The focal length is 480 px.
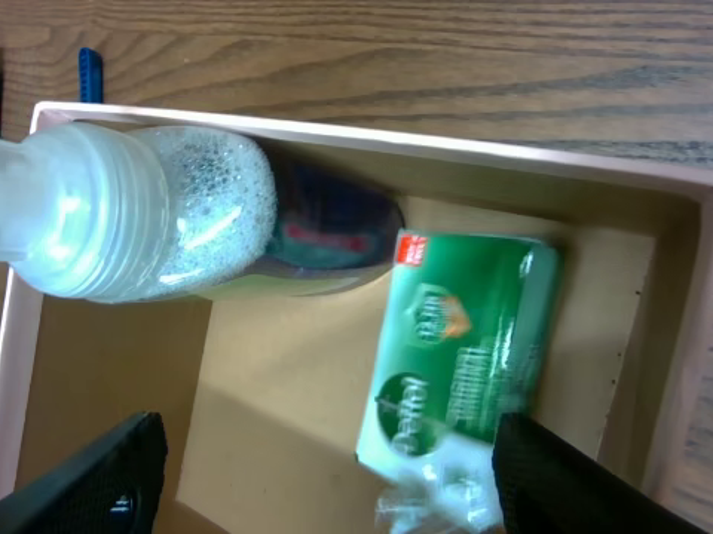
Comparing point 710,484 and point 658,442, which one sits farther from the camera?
point 710,484

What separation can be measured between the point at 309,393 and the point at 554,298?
0.368ft

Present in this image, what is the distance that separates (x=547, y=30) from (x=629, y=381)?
130 millimetres

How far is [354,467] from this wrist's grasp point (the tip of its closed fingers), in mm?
127

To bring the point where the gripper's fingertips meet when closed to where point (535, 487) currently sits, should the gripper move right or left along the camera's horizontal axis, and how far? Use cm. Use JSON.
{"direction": "right", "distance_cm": 3.5}

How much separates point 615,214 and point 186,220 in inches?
4.57

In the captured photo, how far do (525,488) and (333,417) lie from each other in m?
0.14

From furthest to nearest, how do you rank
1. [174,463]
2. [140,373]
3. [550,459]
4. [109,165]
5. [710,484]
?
[174,463] → [140,373] → [710,484] → [109,165] → [550,459]

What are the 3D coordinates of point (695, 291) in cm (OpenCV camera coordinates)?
(5.3, 0.4, 7.9)

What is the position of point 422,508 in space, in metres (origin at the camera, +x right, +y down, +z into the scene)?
(0.022, 0.080, 0.162)

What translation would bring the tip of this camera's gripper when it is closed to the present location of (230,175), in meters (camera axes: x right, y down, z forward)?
(-0.024, -0.057, 0.022)

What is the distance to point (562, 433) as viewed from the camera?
176 mm

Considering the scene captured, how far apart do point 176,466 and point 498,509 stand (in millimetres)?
172

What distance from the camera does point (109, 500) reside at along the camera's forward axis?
72 millimetres

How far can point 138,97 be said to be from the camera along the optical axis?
27.9 cm

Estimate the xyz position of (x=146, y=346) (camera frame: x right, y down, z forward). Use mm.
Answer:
(-95, 36, 212)

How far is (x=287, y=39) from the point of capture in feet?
0.77

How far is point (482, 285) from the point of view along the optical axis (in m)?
0.16

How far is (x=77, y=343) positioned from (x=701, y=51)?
242 millimetres

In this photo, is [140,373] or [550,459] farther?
[140,373]

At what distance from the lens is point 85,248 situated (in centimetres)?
10.1

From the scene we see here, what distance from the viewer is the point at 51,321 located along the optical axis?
0.545 feet

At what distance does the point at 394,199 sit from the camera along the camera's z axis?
19.9 cm

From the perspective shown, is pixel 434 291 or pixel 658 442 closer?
pixel 658 442

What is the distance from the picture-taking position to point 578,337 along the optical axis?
0.17 m

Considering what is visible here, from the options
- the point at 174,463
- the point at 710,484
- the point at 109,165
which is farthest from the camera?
the point at 174,463

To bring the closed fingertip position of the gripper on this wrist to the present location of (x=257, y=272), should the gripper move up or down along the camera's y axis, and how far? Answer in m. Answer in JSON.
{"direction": "up", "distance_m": 0.033}
